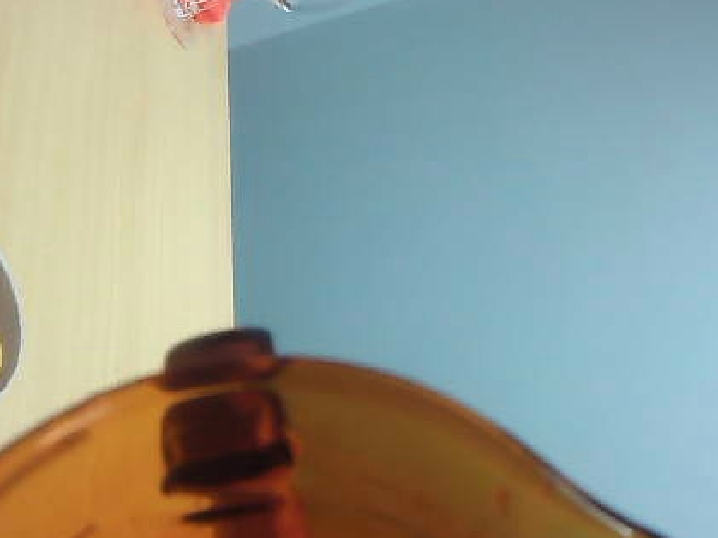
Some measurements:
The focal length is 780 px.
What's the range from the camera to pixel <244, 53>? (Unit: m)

Approximately 2.62 metres

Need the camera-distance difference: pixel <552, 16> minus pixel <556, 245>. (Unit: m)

Approximately 0.36 metres

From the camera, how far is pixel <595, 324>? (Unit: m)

Approximately 1.83 metres

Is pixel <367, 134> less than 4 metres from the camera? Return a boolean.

True

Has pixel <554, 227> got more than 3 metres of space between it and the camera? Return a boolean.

False

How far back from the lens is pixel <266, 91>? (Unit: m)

Approximately 2.51 metres

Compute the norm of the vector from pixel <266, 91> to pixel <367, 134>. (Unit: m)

Approximately 0.42 metres

